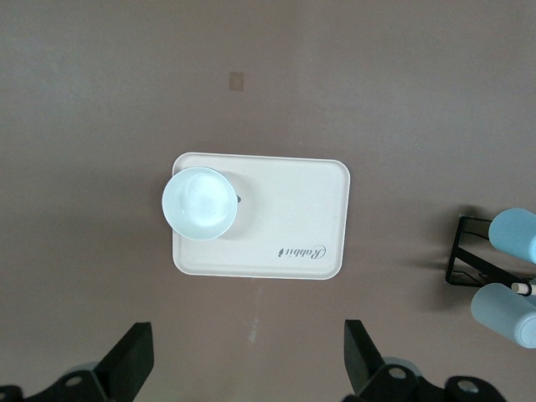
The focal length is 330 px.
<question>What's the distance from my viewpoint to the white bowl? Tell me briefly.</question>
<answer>Roughly 0.554 metres from the viewpoint.</answer>
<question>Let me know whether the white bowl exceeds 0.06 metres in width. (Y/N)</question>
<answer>Y</answer>
